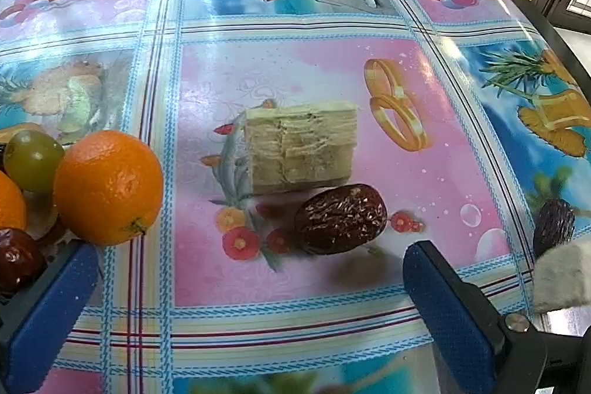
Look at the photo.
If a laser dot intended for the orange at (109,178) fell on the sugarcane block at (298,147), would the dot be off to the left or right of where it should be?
Right
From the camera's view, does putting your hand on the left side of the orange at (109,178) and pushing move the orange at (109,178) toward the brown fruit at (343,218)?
Yes
